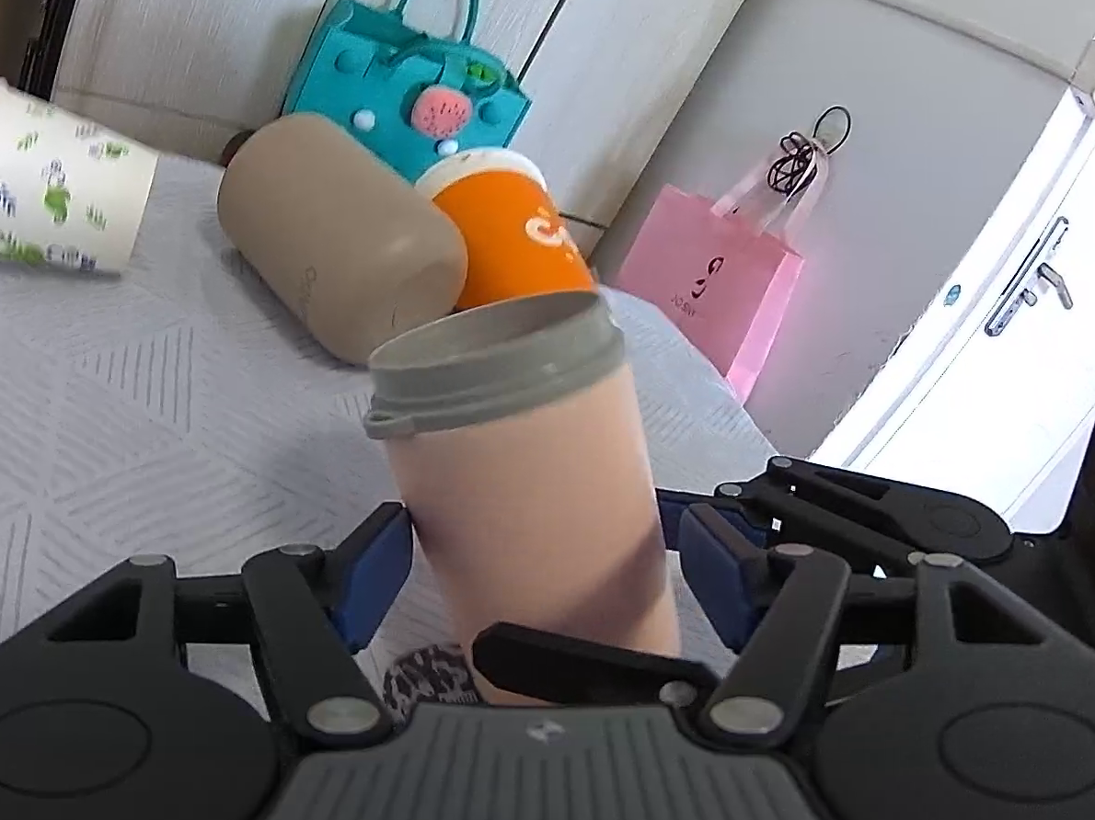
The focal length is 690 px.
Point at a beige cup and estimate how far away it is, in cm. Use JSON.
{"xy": [503, 414], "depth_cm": 12.9}
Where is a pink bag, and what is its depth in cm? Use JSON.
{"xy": [713, 268], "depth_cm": 104.1}
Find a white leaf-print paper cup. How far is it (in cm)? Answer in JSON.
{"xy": [43, 189], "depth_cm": 19.2}
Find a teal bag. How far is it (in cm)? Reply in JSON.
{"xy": [421, 98], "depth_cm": 78.0}
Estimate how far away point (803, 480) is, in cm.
20.5
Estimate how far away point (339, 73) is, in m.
0.739
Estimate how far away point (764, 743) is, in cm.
5.5
